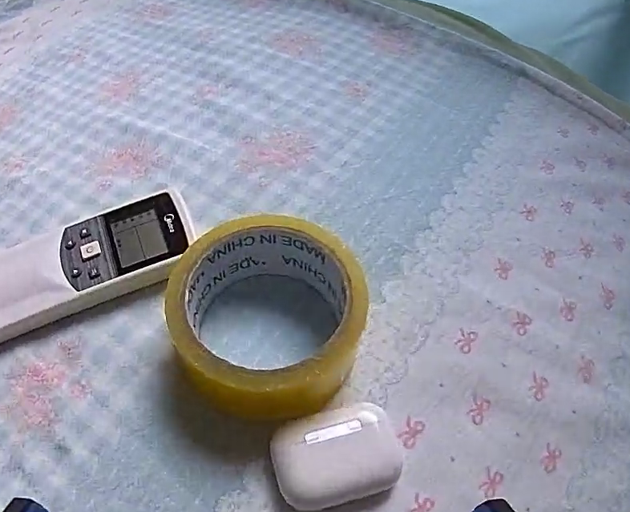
**Question:** So how far away from us is the surface at (260, 501) in this picture? Reply in plain English.
**Answer:** That's 20.4 centimeters.

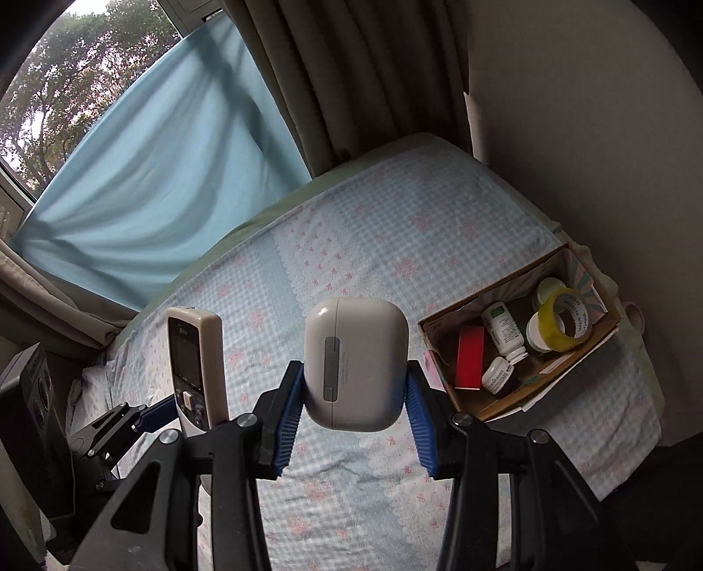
**Question:** So how far away from us is the surface at (566, 258) in this picture? Reply in plain English.
**Answer:** That's 36.6 centimeters.

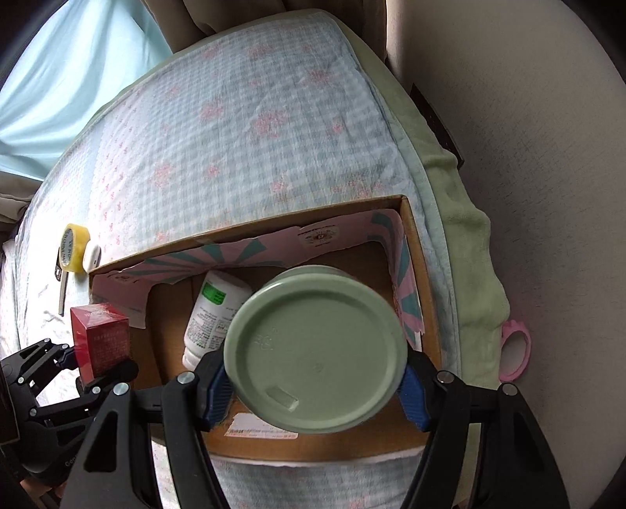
**Question:** So how far away from us is the surface at (122, 255) in this picture? Reply in plain English.
**Answer:** That's 28.3 centimeters.

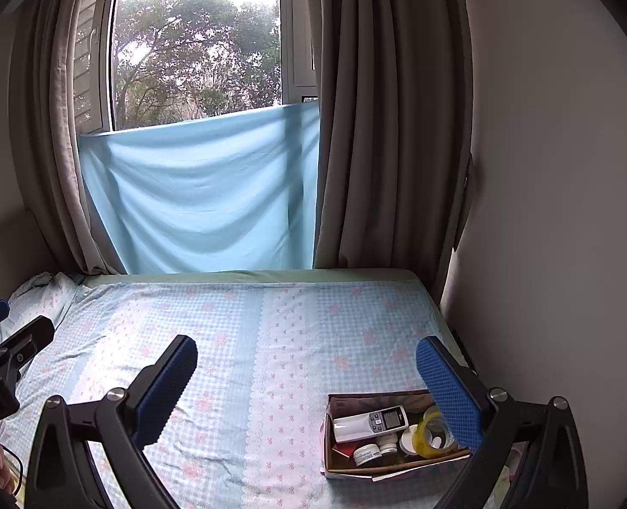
**Question:** So how far away from us is the surface at (240, 182) in this picture? Reply in plain English.
**Answer:** That's 105.7 centimeters.

